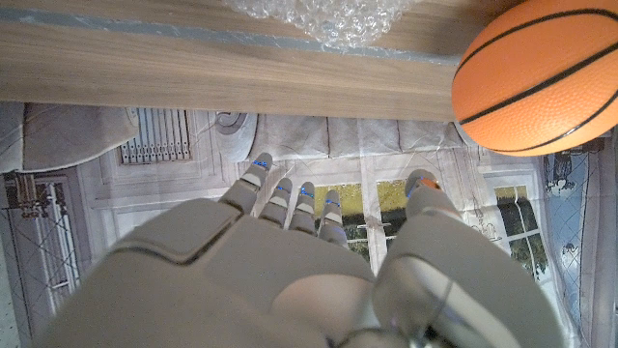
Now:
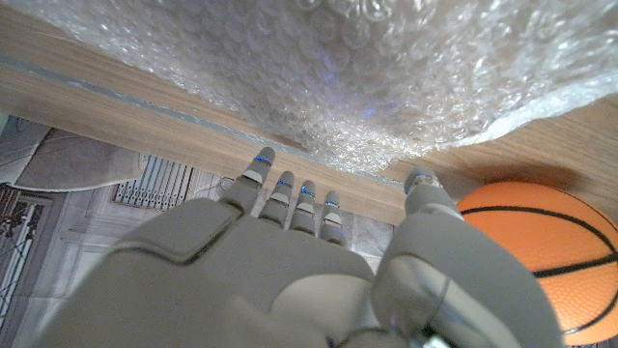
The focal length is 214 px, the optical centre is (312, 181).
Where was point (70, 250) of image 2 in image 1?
[105, 216]
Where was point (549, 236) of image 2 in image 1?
[567, 37]
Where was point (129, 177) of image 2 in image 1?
[127, 136]
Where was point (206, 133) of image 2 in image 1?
[189, 50]
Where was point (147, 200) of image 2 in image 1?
[154, 155]
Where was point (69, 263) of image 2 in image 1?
[109, 226]
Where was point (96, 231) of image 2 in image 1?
[120, 194]
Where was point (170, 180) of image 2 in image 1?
[168, 129]
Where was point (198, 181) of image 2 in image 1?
[195, 123]
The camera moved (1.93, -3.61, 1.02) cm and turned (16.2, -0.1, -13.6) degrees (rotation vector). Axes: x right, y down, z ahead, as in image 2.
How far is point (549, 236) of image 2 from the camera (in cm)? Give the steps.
In image 1: (567, 37)
Lens distortion: small, but non-square pixels can throw off triangulation
Depth by eye ≈ 13.8 cm
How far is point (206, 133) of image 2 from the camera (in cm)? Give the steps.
In image 1: (189, 50)
Lens distortion: small, but non-square pixels can throw off triangulation
Depth by eye ≈ 24.8 cm
